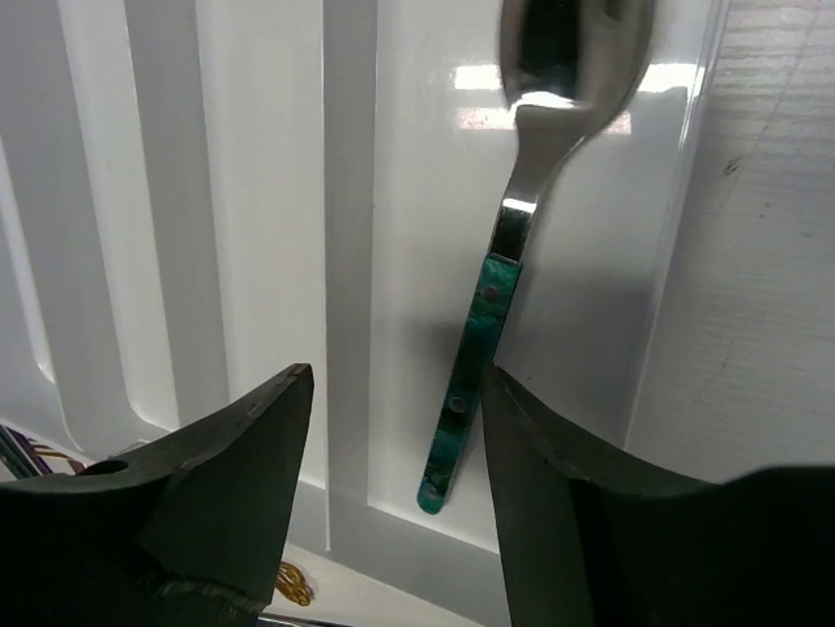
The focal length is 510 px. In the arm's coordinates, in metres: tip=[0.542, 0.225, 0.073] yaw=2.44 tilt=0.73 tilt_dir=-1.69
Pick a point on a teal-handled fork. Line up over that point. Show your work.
Teal-handled fork: pixel (572, 55)
Going straight down, the gripper lands at: (458, 332)
Error right in the picture ≈ 0.034 m
Error up in the picture ≈ 0.089 m
Picture right, in the arm's axes = (cos(yaw), sin(yaw)) = (cos(2.44), sin(2.44)) = (-0.764, 0.645)
Picture up, in the arm's axes = (-sin(yaw), cos(yaw)) = (-0.645, -0.764)
Move = error right × picture right + error up × picture up = 0.034 × (-0.764, 0.645) + 0.089 × (-0.645, -0.764) = (-0.083, -0.046) m
Goal = tip + move = (0.542, 0.225) + (-0.083, -0.046) = (0.459, 0.179) m
Distance to move = √((-0.083)² + (-0.046)²) = 0.095 m
Already lined up (within 0.02 m)? 0.095 ≥ 0.02, so no
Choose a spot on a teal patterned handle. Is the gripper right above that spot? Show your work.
Teal patterned handle: pixel (500, 273)
Going straight down, the gripper lands at: (458, 332)
Error right in the picture ≈ 0.017 m
Error up in the picture ≈ 0.026 m
Picture right, in the arm's axes = (cos(yaw), sin(yaw)) = (cos(2.44), sin(2.44)) = (-0.764, 0.645)
Picture up, in the arm's axes = (-sin(yaw), cos(yaw)) = (-0.645, -0.764)
Move = error right × picture right + error up × picture up = 0.017 × (-0.764, 0.645) + 0.026 × (-0.645, -0.764) = (-0.030, -0.009) m
Goal = tip + move = (0.542, 0.225) + (-0.030, -0.009) = (0.512, 0.216) m
Distance to move = √((-0.030)² + (-0.009)²) = 0.031 m
Lined up (within 0.02 m)? 0.031 ≥ 0.02, so no
